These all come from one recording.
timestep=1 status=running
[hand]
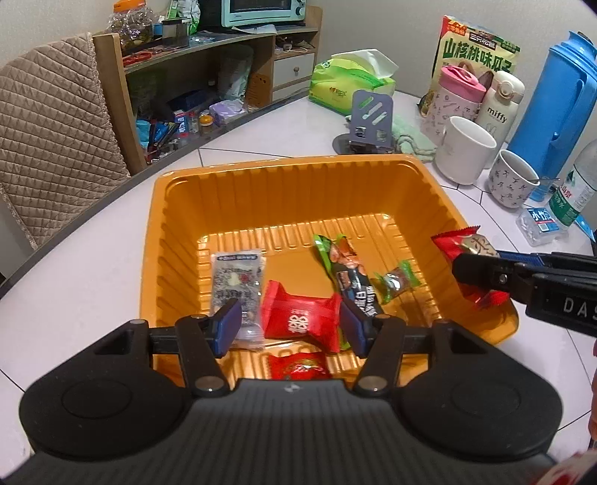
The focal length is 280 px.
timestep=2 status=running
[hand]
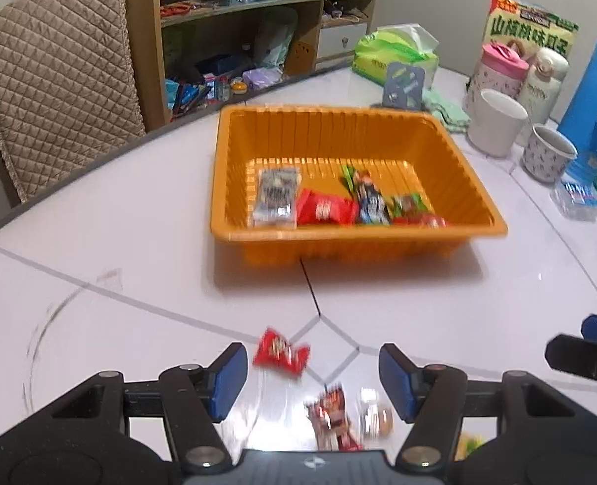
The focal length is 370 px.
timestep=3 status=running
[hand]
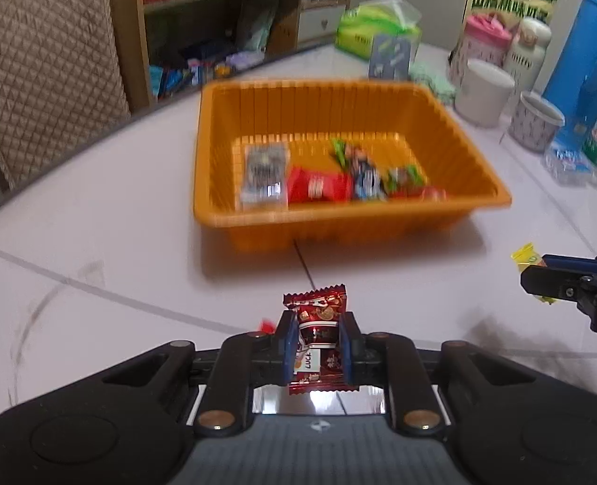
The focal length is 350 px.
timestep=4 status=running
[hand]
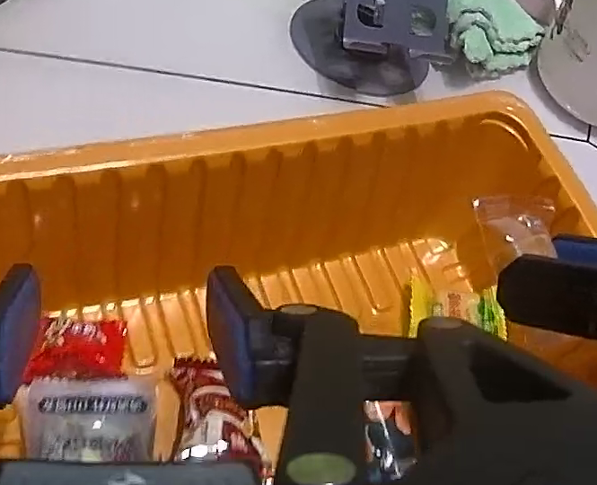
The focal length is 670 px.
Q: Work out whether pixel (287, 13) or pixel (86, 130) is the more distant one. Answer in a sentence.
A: Measured from the camera, the farther of pixel (287, 13) and pixel (86, 130) is pixel (287, 13).
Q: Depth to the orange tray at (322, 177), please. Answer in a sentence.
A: From the viewpoint of this photo, the orange tray at (322, 177) is 10.3 inches away.
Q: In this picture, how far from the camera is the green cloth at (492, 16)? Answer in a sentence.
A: Relative to the camera, the green cloth at (492, 16) sits at a depth of 16.4 inches.
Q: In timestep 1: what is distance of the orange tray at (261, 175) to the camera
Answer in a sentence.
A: The estimated depth of the orange tray at (261, 175) from the camera is 10.0 inches.
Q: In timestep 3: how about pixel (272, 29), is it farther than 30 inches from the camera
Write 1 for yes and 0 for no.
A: 1
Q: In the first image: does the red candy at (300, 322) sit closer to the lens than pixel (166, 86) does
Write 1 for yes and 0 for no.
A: 1
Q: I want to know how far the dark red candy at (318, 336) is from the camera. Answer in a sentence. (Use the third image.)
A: Relative to the camera, the dark red candy at (318, 336) sits at a depth of 5.9 inches.
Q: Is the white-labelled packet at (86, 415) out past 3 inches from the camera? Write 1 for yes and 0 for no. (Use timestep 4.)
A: 1
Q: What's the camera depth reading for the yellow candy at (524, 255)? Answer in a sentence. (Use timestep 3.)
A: In camera coordinates, the yellow candy at (524, 255) has a depth of 8.0 inches.
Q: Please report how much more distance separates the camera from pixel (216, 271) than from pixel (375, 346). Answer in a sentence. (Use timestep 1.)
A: Measured from the camera, pixel (216, 271) sits behind pixel (375, 346) by 5.9 inches.
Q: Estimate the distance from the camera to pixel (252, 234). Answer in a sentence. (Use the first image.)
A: The picture puts pixel (252, 234) at a depth of 11.1 inches.
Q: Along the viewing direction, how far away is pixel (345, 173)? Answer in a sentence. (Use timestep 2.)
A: The z-distance from the camera to pixel (345, 173) is 16.6 inches.
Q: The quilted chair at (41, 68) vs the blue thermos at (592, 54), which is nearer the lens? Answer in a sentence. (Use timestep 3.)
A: Of the quilted chair at (41, 68) and the blue thermos at (592, 54), nearest the camera position is the blue thermos.
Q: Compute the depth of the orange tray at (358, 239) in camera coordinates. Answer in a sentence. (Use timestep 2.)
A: From the lens, the orange tray at (358, 239) is about 12.7 inches away.
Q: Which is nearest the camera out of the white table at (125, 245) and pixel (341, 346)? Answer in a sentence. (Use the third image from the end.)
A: Between the white table at (125, 245) and pixel (341, 346), the one that comes first in depth is pixel (341, 346).
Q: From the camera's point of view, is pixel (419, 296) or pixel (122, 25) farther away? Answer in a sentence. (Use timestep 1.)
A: For pixel (122, 25) versus pixel (419, 296), the deeper object is pixel (122, 25).
